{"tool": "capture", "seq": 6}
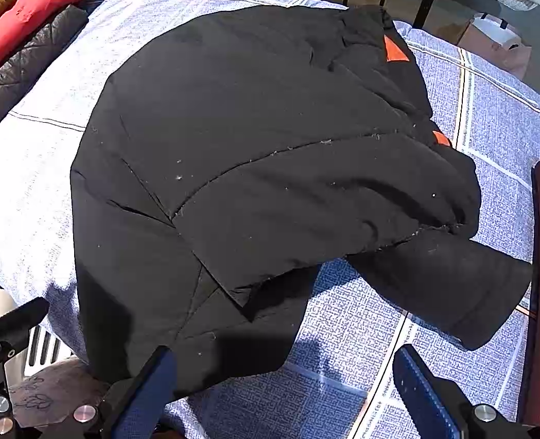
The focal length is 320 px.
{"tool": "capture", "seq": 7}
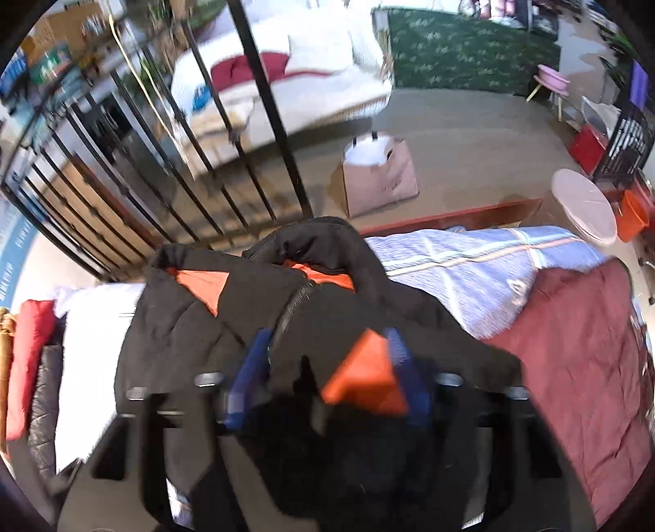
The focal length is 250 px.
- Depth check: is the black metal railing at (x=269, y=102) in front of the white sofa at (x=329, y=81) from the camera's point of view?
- Yes
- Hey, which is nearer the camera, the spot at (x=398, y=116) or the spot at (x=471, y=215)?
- The spot at (x=471, y=215)
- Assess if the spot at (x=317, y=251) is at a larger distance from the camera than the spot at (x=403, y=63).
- No
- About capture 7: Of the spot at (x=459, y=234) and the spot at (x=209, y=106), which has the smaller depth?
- The spot at (x=459, y=234)
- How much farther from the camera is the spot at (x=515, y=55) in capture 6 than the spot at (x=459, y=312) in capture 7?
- 425mm
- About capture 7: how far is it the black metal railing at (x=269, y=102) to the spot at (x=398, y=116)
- 1207mm
